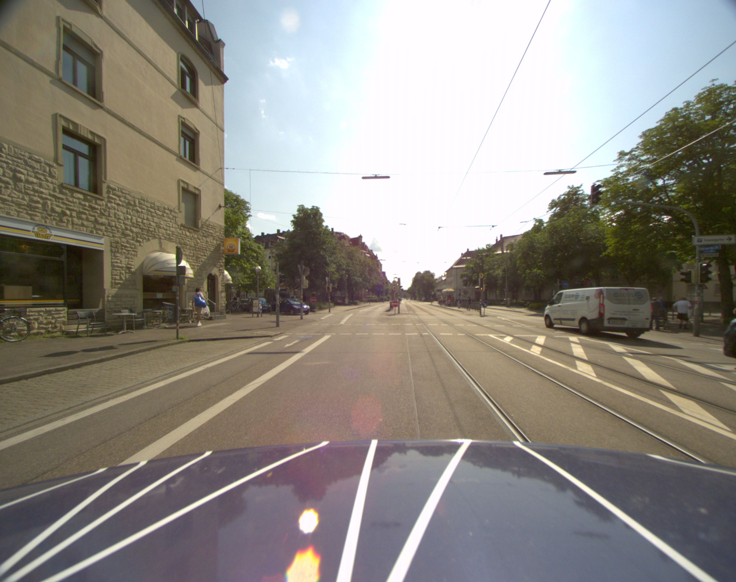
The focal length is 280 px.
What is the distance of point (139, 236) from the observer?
12.4 metres

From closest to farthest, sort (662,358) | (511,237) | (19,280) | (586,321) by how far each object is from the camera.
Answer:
(662,358) < (586,321) < (19,280) < (511,237)

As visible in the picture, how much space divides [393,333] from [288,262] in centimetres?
2817

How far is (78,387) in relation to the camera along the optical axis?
5.54m

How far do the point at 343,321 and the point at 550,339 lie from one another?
1218 centimetres

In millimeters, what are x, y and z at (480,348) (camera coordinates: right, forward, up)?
(3710, 8885, -1884)

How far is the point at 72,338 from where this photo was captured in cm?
955

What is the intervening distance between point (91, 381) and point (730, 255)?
1298 inches

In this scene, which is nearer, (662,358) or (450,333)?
(662,358)

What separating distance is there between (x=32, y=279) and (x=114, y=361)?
9.77 metres

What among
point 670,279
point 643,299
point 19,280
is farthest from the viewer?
point 670,279

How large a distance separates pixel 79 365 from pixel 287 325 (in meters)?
10.0

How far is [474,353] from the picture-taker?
8067 millimetres

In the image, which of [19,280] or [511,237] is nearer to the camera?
[19,280]

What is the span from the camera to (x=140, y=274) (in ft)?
40.7

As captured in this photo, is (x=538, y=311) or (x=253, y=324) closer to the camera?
(x=253, y=324)

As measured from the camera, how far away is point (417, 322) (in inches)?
721

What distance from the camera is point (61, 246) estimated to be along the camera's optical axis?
31.3 ft

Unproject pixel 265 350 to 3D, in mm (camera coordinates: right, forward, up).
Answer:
(-3402, 9306, -2019)

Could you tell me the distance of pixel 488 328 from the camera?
14.7m

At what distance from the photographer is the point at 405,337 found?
37.9 ft

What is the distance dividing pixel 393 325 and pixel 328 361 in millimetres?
9290

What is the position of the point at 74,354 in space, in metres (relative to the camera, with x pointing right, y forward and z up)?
(-7.86, 7.59, -1.72)
